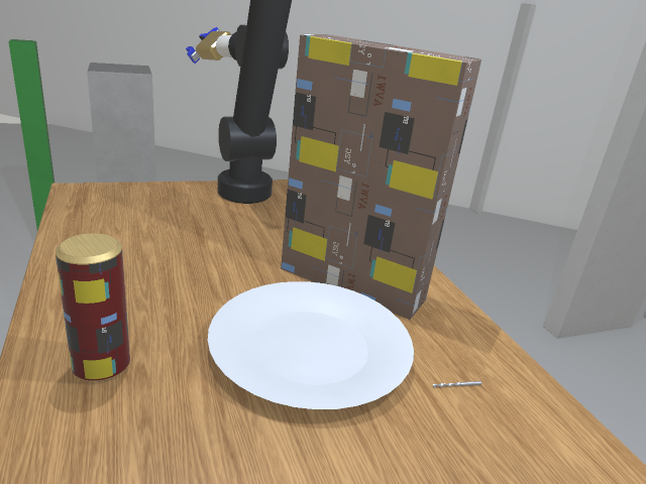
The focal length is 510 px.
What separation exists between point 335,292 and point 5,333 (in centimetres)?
182.5

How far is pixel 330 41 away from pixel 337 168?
0.142 m

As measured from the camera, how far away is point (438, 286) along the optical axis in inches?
28.19

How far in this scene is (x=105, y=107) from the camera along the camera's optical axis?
1.884 m

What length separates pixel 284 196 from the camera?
96.2cm

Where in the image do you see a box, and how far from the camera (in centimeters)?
(373, 164), 58.7 centimeters

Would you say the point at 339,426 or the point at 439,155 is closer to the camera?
the point at 339,426

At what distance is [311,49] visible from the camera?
0.578 metres

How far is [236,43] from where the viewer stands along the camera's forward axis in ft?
3.232

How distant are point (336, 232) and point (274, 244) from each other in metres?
0.163

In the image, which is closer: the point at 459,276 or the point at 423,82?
the point at 423,82

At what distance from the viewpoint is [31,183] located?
231.5 centimetres

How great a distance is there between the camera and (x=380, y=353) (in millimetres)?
554

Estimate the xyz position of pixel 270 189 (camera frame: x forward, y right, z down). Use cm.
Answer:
(92.9, -9.6, -9.6)

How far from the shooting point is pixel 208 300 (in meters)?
0.624

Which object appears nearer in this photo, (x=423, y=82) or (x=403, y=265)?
(x=423, y=82)

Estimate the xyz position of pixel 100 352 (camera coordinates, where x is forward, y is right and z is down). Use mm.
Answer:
(466, -202, 100)

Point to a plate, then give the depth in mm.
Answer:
[310, 345], 561 mm

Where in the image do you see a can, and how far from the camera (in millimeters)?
(94,306), 443 millimeters

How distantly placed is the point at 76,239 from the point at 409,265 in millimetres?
357
